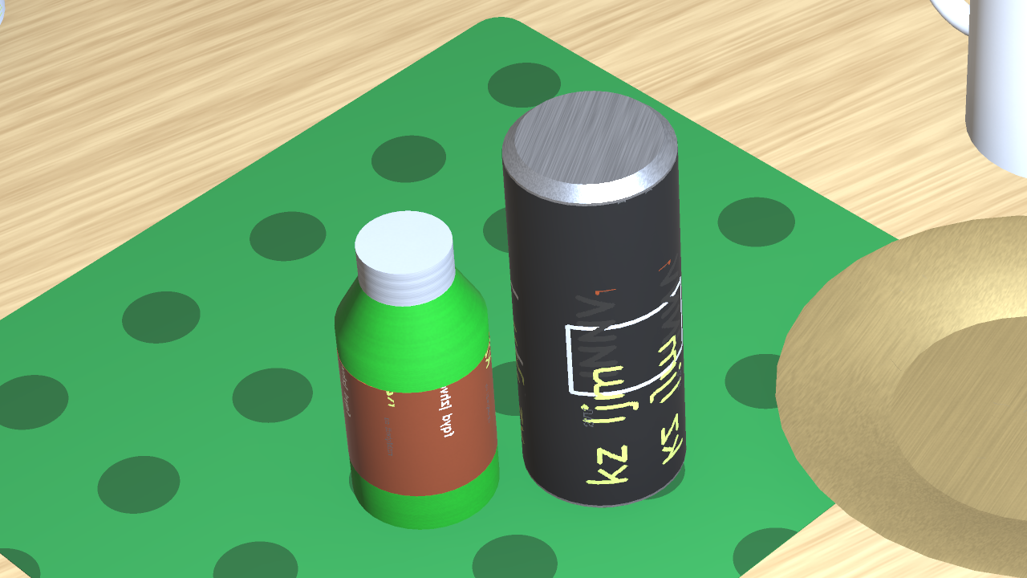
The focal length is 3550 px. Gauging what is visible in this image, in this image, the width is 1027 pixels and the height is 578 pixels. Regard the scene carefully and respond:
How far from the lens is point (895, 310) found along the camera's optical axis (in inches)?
46.69

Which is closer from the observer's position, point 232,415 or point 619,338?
point 619,338

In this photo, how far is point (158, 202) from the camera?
126.7 centimetres

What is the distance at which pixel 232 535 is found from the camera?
1.137 metres

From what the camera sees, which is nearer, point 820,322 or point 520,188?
point 520,188

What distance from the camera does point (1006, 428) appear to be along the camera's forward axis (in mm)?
1150

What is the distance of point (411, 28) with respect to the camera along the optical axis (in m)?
1.337

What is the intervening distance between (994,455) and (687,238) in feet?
0.498

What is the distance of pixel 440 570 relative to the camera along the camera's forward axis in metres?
1.121

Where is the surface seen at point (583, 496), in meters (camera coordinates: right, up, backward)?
(0.022, -0.066, -1.130)

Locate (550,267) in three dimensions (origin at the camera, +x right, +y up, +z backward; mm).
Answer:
(11, 6, -1071)

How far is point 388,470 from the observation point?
1.120 meters

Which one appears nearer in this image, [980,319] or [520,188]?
[520,188]

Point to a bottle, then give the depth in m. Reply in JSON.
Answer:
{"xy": [416, 377], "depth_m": 1.092}

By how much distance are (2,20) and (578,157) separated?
360 mm

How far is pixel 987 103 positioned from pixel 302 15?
0.269 meters

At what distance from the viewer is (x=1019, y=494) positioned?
1127 millimetres

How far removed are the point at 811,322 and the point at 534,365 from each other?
4.61 inches
